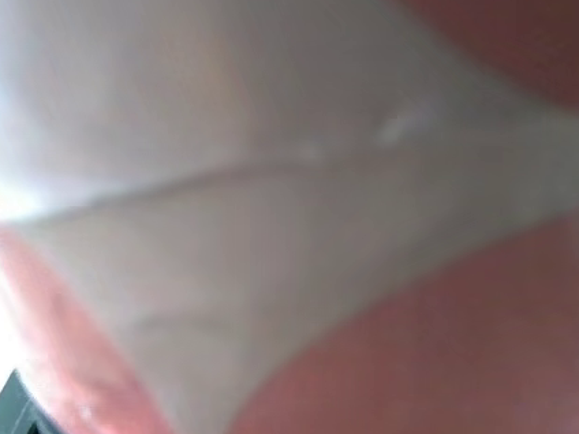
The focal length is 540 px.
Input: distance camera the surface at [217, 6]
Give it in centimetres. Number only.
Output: 8.7
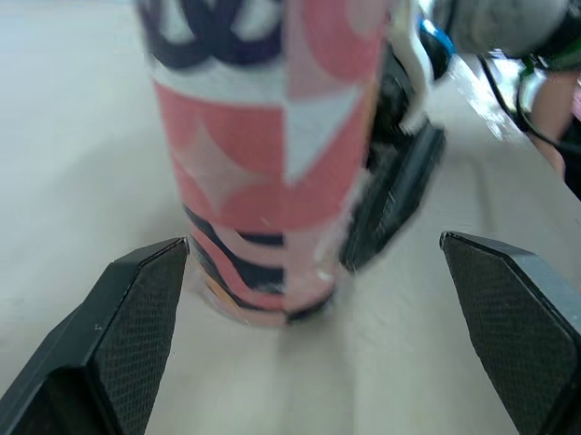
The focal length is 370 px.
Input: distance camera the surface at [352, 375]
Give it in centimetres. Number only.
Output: 12.0
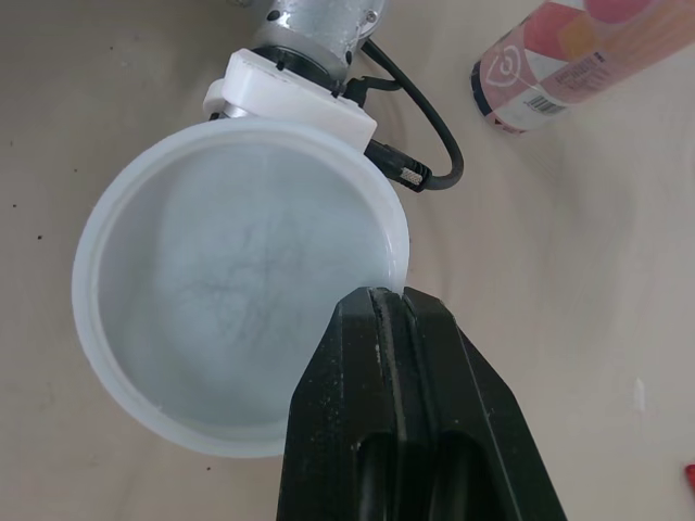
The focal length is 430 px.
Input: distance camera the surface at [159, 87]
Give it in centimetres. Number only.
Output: 20.8
